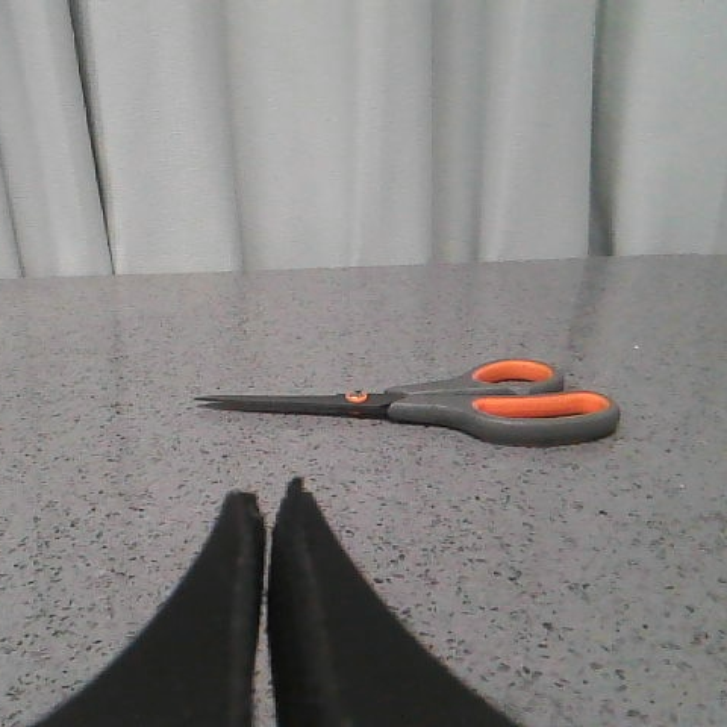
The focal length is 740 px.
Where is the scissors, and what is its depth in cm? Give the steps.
Location: (508, 400)
Edges: (205, 402), (612, 402)
Span in pixels = 612 - 205 = 407 px
Physical span ~ 19.9 cm
Depth = focal length * physical span / span in pixels = 740 * 19.9 / 407 = 36.2 cm
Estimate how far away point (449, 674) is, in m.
0.070
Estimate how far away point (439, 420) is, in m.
0.357
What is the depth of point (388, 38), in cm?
55.4
